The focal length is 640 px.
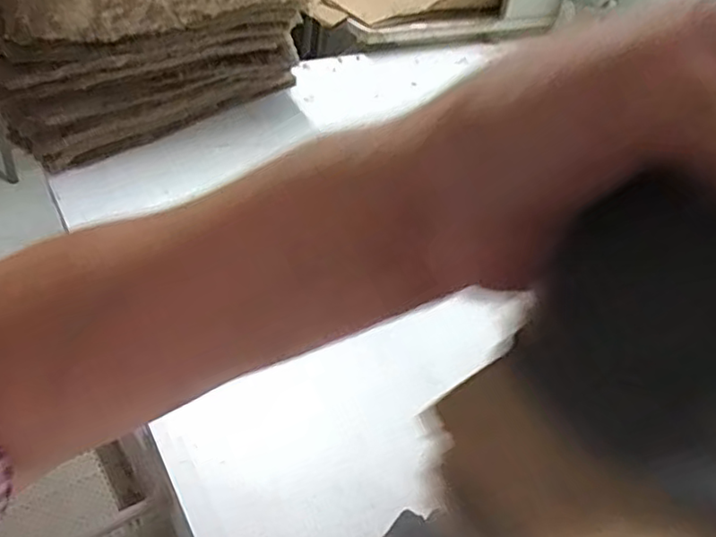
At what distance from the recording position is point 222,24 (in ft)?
2.327

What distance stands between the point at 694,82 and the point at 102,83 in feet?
2.064

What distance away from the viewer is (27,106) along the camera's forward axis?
0.615m

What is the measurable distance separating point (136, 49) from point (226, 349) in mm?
531

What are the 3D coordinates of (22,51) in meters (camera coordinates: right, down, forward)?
(-0.321, -0.207, 0.591)

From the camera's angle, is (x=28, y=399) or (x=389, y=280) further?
(x=28, y=399)

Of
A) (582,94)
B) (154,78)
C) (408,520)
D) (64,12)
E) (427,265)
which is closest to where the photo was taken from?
(582,94)

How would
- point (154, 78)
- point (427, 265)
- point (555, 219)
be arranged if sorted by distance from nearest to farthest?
1. point (555, 219)
2. point (427, 265)
3. point (154, 78)

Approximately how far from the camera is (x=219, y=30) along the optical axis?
71.2 cm

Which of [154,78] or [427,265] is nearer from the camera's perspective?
[427,265]

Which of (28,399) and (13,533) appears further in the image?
(13,533)

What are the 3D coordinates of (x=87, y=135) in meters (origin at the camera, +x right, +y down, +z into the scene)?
(-0.290, -0.142, 0.665)

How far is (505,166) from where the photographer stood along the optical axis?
15.3 cm

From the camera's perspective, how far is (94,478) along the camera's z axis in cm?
113.2

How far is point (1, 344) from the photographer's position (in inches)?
8.89

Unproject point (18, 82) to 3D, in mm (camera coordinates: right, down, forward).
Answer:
(-330, -181, 598)

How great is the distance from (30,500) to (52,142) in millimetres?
735

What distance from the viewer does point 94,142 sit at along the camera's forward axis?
2.217ft

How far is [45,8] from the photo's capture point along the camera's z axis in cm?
60.5

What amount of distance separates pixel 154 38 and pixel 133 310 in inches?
20.39

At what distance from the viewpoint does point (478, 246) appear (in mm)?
172

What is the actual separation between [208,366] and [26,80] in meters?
0.508

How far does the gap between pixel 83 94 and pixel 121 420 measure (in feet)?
1.625
